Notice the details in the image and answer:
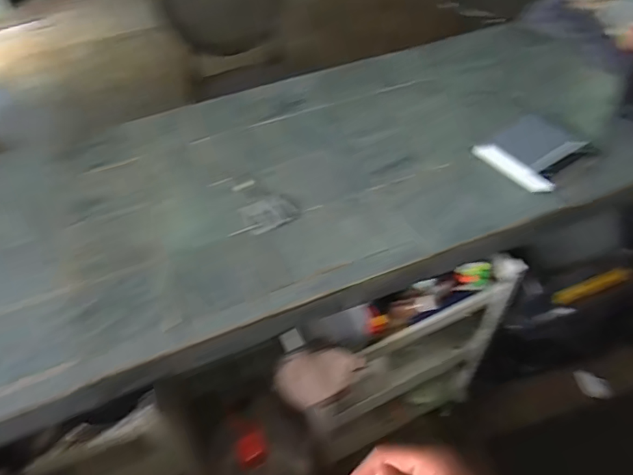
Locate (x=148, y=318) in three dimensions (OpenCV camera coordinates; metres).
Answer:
(-0.291, 0.140, 0.856)

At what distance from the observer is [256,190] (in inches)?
37.61

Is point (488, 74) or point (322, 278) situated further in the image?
point (488, 74)

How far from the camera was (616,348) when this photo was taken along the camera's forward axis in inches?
60.82

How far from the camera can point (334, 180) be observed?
104.8 cm

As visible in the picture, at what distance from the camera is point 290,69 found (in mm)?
1639

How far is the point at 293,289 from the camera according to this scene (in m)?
0.857

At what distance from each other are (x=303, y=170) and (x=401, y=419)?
78.2 centimetres

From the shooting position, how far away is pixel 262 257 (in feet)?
2.923

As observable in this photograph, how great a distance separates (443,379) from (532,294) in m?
0.388

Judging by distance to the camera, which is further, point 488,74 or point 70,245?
point 488,74

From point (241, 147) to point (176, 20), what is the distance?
81.3 cm

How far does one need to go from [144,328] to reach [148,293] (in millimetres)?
66

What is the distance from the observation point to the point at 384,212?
34.97 inches

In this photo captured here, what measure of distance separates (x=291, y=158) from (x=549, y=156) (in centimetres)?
51.1

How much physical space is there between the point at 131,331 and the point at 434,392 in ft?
2.907

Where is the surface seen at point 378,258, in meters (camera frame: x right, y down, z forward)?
(0.107, 0.037, 0.850)

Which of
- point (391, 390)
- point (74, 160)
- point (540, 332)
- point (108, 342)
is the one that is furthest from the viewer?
point (391, 390)

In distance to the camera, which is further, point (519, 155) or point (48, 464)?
point (519, 155)

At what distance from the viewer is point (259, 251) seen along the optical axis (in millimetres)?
896

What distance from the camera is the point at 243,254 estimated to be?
0.893 m

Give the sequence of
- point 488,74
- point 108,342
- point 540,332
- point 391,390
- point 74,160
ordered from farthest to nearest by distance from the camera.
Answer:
point 391,390
point 540,332
point 488,74
point 74,160
point 108,342

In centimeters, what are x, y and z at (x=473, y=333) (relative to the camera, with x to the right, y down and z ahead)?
(39.9, 24.6, 125.0)
